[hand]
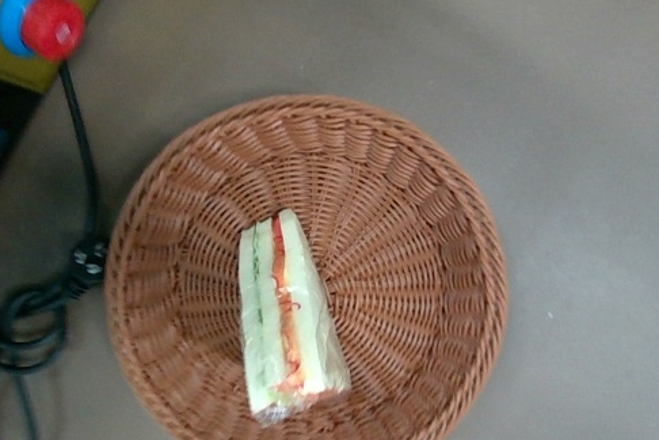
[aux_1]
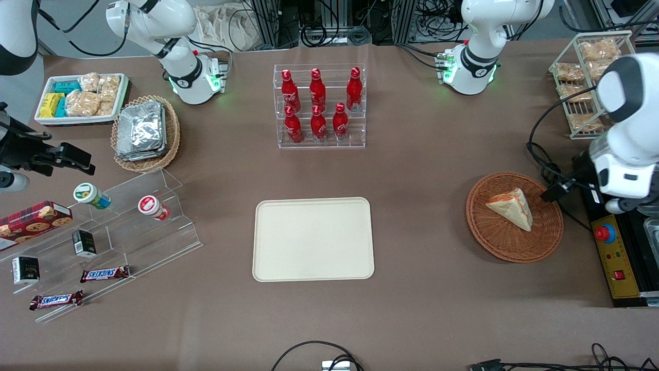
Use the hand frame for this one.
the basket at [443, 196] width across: 11.5 inches
